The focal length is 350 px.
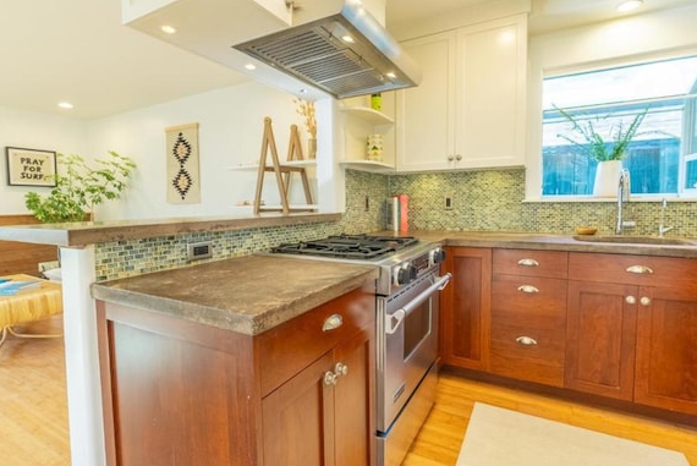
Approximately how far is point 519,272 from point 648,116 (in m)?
1.45

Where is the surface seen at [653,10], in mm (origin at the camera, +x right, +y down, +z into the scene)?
(1923, -1404, 2214)

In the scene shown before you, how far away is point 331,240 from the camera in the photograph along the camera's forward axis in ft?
6.51

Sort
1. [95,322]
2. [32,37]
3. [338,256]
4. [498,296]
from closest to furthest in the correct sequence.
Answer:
[95,322], [338,256], [498,296], [32,37]

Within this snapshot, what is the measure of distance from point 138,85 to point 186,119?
0.57 meters

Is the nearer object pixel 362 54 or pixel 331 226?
pixel 362 54

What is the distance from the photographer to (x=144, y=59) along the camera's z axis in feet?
9.70

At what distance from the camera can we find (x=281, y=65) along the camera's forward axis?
159 cm

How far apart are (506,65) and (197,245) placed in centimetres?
217

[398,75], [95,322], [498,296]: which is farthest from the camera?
[498,296]

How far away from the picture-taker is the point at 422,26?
248 centimetres

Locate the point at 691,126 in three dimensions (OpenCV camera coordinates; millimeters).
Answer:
(2196, -683, 2261)

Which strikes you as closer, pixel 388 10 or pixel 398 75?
pixel 398 75

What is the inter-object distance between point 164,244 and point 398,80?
138cm

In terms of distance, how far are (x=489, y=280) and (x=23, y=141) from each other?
566cm

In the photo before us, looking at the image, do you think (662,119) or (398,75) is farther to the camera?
(662,119)

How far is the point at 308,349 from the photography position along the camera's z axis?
0.95 m

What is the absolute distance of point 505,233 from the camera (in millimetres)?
2561

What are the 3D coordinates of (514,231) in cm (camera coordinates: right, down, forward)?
(121, -1, 259)

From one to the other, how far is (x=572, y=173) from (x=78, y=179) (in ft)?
18.6

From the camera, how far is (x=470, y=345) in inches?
87.3

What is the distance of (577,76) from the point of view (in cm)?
252

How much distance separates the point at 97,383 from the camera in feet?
3.53
